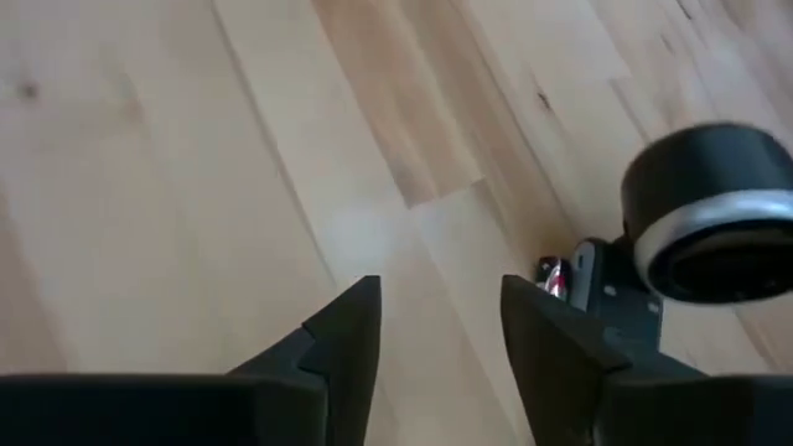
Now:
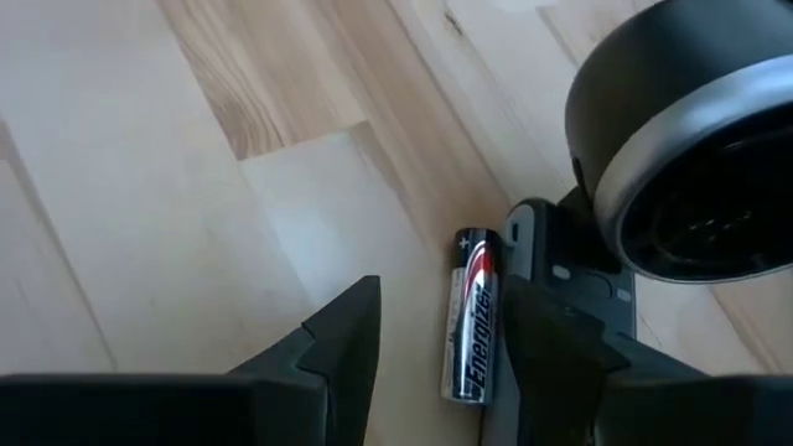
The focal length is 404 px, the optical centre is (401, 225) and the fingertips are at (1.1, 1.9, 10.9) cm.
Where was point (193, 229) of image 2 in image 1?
[387, 254]
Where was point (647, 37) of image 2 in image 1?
[676, 156]
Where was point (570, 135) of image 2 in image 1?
[623, 203]
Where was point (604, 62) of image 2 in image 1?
[646, 165]
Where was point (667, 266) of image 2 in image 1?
[677, 294]
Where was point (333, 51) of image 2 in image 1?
[462, 128]
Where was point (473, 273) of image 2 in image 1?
[551, 287]
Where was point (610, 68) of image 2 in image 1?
[648, 172]
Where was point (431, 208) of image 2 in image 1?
[523, 240]
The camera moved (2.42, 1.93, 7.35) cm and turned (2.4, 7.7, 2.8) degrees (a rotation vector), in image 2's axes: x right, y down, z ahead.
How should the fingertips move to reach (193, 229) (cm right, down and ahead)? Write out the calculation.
In image 1: (387, 254)
Lens distortion: small
Without the rotation = (387, 254) rotated by (-2.4, -7.7, -2.8) degrees = (334, 274)
Shift in x = 334 - 193 = 141 px
Pixels from centre = 334 - 401 = -67 px
Depth = (focal length * move right - pixels from centre * move ahead) / shift = (404 * 2.42 - (-67) * 7.35) / 141 = (977.68 - (-492.45)) / 141 = 1470.13 / 141 = 10.4 cm
Right of the camera = (x - centre x) * depth / focal length = (193 - 401) * 10.4 / 404 = -5.4 cm
Down from the camera = (y - centre y) * depth / focal length = (229 - 225) * 10.4 / 404 = 0.1 cm
Offset = (right, down, depth) - fingertips = (-5.4, 0.1, 10.4) - (1.1, 1.9, 10.9) = (-6.5, -1.8, -0.5) cm
Would the fingertips close on that exact spot? no
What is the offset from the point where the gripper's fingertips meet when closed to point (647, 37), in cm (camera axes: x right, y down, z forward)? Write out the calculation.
In image 1: (676, 156)
Lens distortion: small
Without the rotation = (676, 156) rotated by (-2.4, -7.7, -2.8) degrees = (598, 167)
Shift in y = 167 - 37 = 130 px
Pixels from centre = 167 - 225 = -58 px
Depth = (focal length * move down - pixels from centre * move ahead) / shift = (404 * 1.93 - (-58) * 7.35) / 130 = (779.72 - (-426.3)) / 130 = 1206.02 / 130 = 9.3 cm
Right of the camera = (x - centre x) * depth / focal length = (647 - 401) * 9.3 / 404 = 5.7 cm
Down from the camera = (y - centre y) * depth / focal length = (37 - 225) * 9.3 / 404 = -4.3 cm
Offset = (right, down, depth) - fingertips = (5.7, -4.3, 9.3) - (1.1, 1.9, 10.9) = (4.6, -6.2, -1.6) cm
Would the fingertips close on that exact spot? no
